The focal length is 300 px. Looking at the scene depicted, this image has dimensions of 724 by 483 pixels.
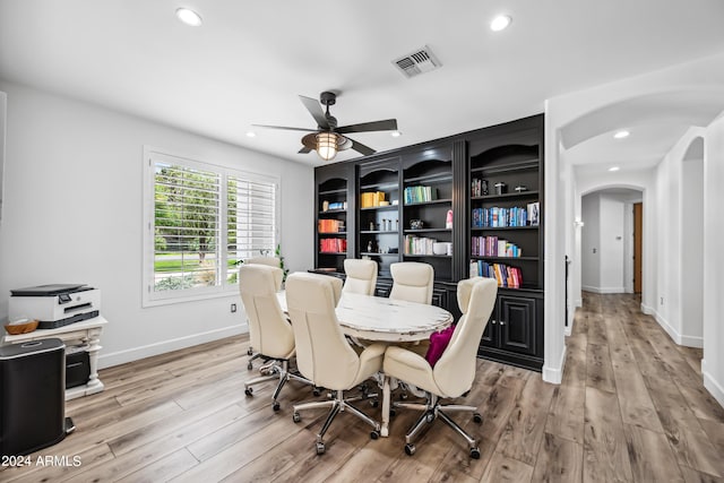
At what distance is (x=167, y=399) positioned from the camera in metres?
2.61

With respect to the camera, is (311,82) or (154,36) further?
(311,82)

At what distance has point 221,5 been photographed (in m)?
1.83

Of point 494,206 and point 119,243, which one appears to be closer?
point 119,243

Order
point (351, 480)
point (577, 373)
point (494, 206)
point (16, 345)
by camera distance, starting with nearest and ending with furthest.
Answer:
point (351, 480) → point (16, 345) → point (577, 373) → point (494, 206)

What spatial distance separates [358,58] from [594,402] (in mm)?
3491

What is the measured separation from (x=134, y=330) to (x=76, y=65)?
2652 millimetres

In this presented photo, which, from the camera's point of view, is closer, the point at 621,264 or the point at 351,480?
the point at 351,480

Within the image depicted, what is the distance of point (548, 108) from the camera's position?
3000mm

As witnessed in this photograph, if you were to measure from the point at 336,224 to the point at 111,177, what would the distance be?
10.7 feet

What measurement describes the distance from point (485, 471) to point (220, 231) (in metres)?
3.94

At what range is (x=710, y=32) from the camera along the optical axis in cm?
200

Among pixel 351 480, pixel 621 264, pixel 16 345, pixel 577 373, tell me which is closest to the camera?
pixel 351 480

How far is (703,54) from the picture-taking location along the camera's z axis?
226 centimetres

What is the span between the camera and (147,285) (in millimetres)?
3535

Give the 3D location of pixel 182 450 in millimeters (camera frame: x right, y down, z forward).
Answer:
(-1170, 1365, 1969)

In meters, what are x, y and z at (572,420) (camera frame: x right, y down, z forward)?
(1.63, 1.38, 2.34)

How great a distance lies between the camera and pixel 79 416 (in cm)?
234

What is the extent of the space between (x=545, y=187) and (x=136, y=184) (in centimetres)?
449

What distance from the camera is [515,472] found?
70.5 inches

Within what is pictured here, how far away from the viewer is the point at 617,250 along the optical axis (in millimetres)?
8391

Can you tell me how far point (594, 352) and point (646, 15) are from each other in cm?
366

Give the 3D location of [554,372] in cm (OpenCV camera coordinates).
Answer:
(190, 129, 298)
